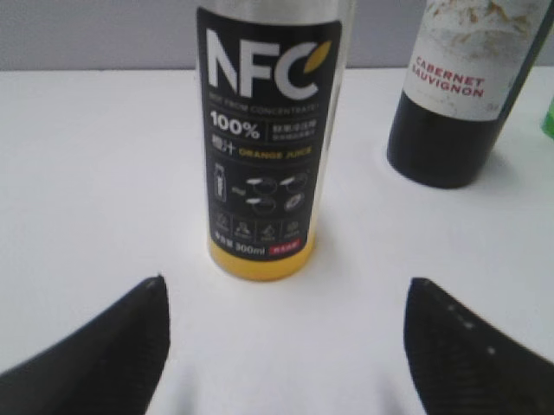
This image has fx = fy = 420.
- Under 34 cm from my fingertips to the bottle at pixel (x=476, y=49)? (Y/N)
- Y.
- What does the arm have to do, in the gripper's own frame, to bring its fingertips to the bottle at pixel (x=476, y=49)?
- Right: 8.9 cm; up: 6.6 cm; forward: 11.0 cm.
